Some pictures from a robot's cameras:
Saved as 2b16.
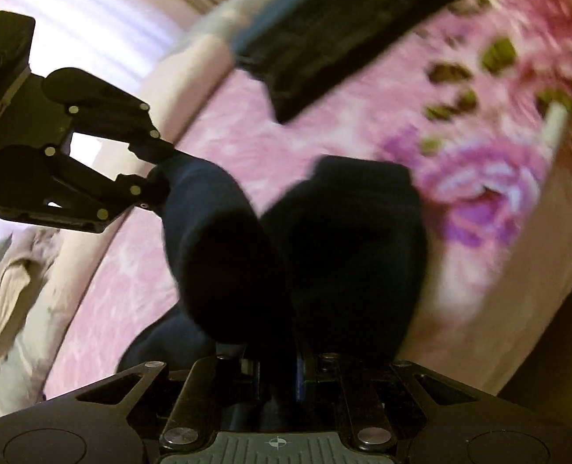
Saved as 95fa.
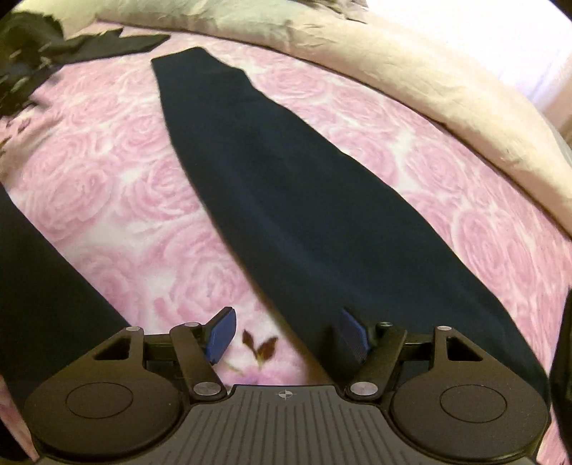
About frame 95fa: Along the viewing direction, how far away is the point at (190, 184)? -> 26.0 centimetres
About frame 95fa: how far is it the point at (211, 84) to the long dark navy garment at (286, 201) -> 25.9 centimetres
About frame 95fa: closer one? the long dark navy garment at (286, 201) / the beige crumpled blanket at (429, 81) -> the long dark navy garment
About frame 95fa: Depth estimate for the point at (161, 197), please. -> 24.9 centimetres
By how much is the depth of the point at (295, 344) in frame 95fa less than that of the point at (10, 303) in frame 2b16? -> 54.0 centimetres
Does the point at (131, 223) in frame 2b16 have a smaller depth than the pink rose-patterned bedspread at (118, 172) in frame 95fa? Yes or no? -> no
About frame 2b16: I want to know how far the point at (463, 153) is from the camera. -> 23.3 centimetres
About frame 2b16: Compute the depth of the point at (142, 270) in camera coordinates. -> 54.2 centimetres
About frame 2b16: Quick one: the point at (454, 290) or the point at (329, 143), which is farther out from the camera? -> the point at (329, 143)
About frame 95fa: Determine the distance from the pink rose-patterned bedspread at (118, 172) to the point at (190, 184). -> 9.7 centimetres
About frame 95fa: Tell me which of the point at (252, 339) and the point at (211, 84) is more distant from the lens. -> the point at (211, 84)
